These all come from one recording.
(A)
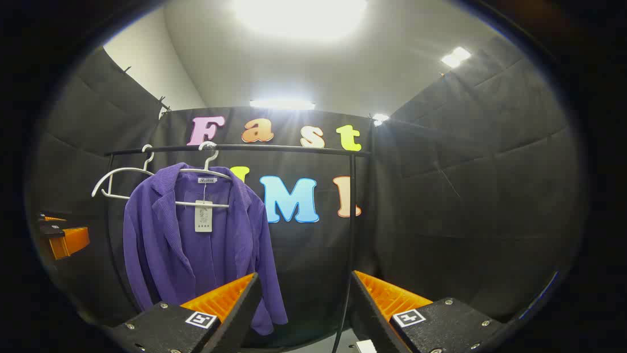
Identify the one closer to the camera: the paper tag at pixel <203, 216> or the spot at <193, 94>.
paper tag at pixel <203, 216>
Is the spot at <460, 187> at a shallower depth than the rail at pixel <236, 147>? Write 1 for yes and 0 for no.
0
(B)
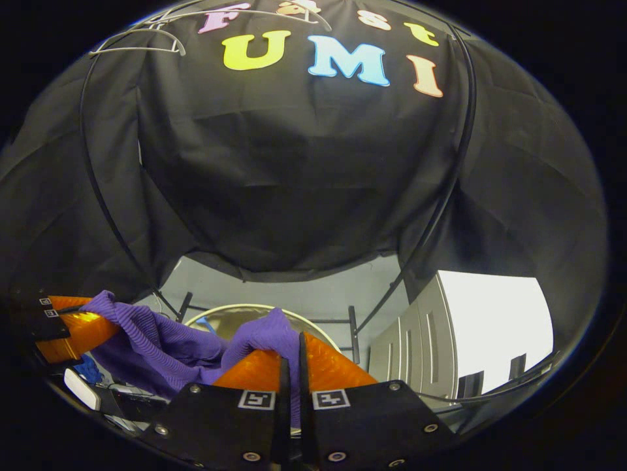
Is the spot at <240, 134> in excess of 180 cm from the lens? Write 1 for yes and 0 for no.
0
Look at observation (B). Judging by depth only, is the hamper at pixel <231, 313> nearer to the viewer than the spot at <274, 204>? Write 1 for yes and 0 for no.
1
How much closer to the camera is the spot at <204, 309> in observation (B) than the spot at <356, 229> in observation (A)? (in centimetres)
22.3
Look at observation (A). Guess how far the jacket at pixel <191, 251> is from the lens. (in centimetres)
37.1
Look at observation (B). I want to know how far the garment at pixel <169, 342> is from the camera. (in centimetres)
12.4
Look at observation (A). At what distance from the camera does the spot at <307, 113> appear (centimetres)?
140.6
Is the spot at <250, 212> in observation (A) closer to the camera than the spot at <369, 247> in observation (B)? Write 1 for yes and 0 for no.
1
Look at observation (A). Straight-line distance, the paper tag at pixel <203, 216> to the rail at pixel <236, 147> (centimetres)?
22.9
